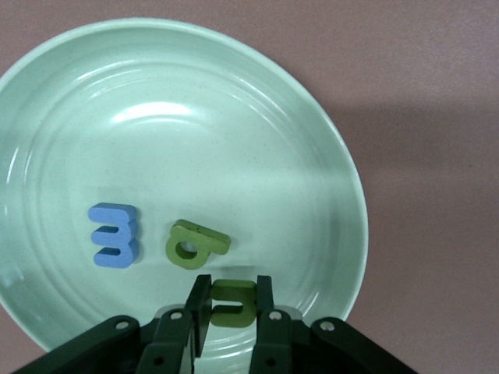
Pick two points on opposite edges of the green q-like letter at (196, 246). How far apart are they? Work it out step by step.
Real size: about 2.4 cm
Opposite edges: (188, 269), (203, 227)
Size in the image = sqrt((203 - 188)^2 + (269 - 227)^2) = 45 px
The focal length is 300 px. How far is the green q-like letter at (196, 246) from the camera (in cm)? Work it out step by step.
Distance from the camera = focal length * real size / size in the image = 300 * 2.4 / 45 = 16.0 cm
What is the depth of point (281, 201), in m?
0.157
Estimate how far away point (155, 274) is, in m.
0.178
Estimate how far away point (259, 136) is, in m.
0.149
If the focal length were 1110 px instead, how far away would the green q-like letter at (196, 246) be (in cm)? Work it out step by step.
Distance from the camera = focal length * real size / size in the image = 1110 * 2.4 / 45 = 59.2 cm
